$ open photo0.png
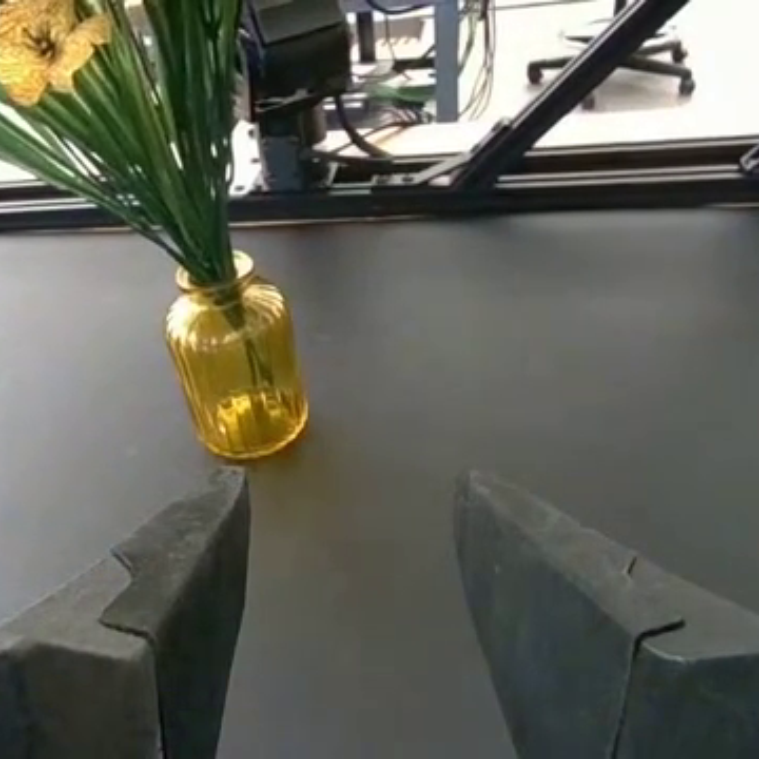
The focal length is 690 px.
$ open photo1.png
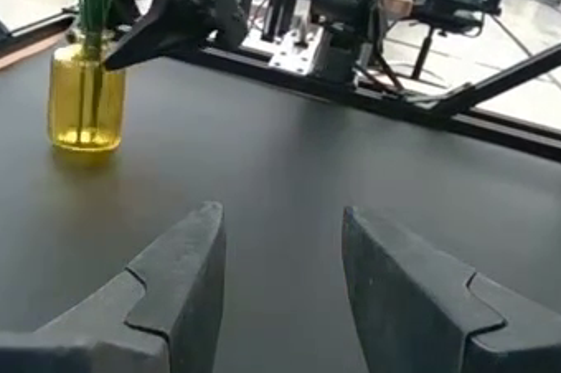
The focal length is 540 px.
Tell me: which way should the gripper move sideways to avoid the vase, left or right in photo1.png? Right
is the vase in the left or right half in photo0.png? Left
